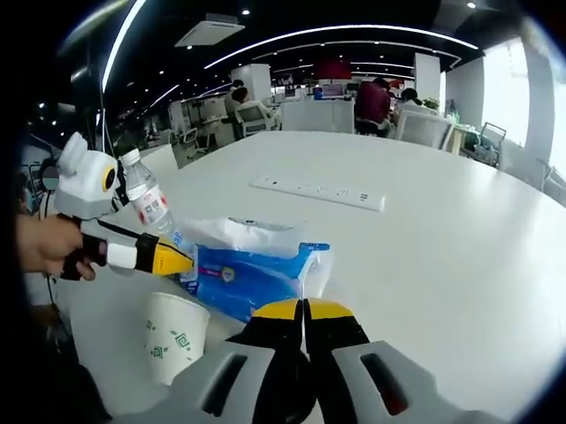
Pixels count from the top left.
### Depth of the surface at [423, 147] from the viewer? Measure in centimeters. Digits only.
70.3

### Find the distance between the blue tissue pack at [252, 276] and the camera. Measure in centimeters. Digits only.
15.8

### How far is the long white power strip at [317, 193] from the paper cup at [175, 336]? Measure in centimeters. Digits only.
34.9

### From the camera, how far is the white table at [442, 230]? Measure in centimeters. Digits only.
26.4

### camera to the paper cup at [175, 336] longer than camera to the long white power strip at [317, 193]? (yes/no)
No

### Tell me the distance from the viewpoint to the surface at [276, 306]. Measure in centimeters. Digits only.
9.3

